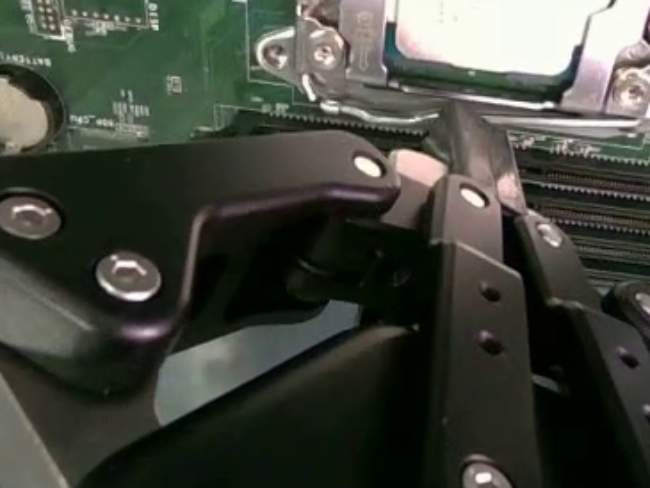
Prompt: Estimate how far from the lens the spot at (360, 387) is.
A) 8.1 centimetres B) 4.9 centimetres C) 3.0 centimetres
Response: A

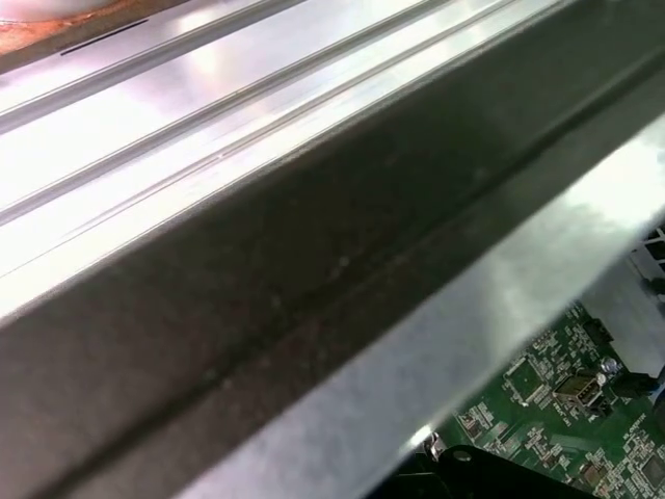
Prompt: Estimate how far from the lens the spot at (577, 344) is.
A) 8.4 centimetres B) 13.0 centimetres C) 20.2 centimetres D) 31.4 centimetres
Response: C

